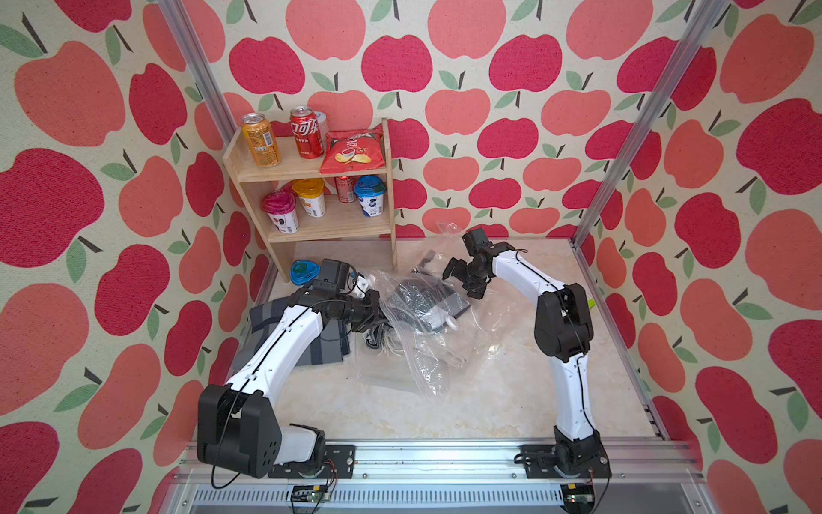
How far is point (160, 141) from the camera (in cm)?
68.5
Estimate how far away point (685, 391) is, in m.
0.772
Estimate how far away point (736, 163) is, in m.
0.658
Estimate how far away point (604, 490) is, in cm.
69.3
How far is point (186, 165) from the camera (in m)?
0.758
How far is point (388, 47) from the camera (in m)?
0.793
